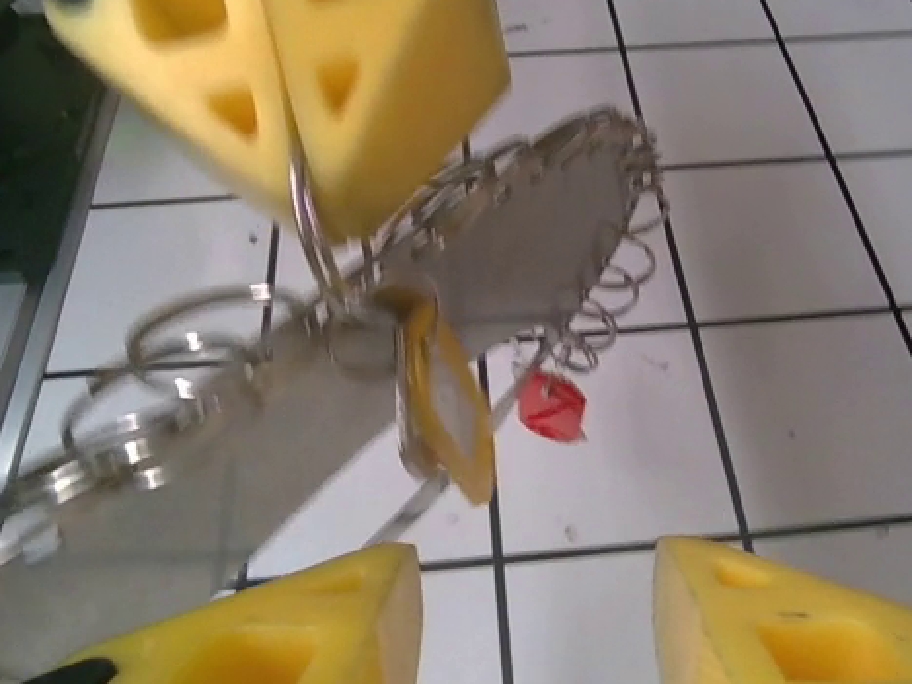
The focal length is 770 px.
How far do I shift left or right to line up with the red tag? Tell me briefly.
I'd say 1.0 centimeters right.

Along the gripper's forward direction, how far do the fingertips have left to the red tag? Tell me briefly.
21.3 centimeters along the approach axis.

